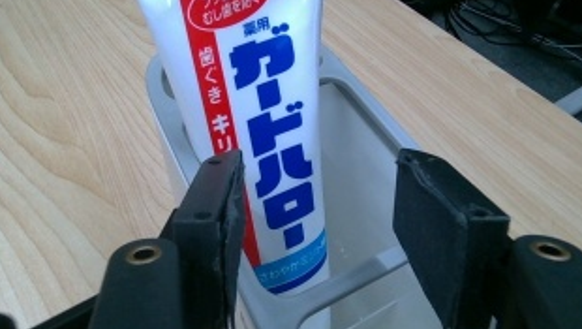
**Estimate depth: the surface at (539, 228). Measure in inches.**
10.6 in

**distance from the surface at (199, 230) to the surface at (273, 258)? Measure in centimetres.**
7.0 cm

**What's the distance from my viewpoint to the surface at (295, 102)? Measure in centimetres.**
12.4 cm

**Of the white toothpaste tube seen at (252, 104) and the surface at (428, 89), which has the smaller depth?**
the white toothpaste tube seen at (252, 104)

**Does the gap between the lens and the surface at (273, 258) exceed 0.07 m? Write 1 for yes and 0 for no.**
1

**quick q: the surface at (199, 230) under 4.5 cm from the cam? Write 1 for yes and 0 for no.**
0

